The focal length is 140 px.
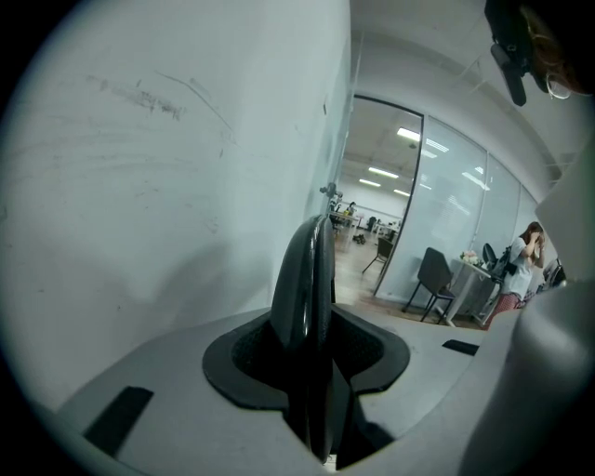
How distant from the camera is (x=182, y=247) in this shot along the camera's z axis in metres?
0.155

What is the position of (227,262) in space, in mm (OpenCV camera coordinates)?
(-149, 51, 260)

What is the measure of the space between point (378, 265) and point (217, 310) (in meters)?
3.184

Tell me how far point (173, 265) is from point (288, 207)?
1.417ft

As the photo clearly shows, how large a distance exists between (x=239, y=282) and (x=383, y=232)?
496.7 centimetres

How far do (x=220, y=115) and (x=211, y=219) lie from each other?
0.499ft

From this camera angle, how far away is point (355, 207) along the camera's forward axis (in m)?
4.487

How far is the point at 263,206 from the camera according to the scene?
0.346m

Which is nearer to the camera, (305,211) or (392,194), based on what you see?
(305,211)

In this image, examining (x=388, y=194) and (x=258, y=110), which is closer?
(x=258, y=110)

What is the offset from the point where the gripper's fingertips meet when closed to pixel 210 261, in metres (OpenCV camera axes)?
(-0.164, -0.012, 0.105)

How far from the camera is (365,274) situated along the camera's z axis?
7.360 ft

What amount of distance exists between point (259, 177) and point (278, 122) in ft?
0.472

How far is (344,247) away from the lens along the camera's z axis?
3617mm

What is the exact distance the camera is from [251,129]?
20.6 centimetres

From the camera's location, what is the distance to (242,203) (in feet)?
0.849

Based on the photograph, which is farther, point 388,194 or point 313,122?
point 388,194

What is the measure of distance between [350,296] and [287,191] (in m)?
1.538

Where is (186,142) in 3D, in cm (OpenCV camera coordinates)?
(-13.0, -10.7, 11.4)

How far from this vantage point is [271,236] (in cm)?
44.6

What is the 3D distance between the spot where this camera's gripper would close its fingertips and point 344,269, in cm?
234.1

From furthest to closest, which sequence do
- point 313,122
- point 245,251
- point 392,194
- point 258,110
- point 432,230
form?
point 392,194 > point 432,230 > point 313,122 > point 245,251 > point 258,110

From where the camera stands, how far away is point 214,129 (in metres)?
0.141

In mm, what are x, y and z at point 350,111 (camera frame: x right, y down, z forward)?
(494, -1292, 1107)

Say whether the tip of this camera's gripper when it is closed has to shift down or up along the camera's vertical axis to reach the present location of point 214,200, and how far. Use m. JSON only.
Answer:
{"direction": "up", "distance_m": 0.110}

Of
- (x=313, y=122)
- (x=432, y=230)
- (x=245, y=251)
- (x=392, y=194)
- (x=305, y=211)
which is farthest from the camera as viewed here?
(x=392, y=194)

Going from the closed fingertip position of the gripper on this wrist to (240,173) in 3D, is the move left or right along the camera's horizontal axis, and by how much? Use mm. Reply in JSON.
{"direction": "left", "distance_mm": 116}
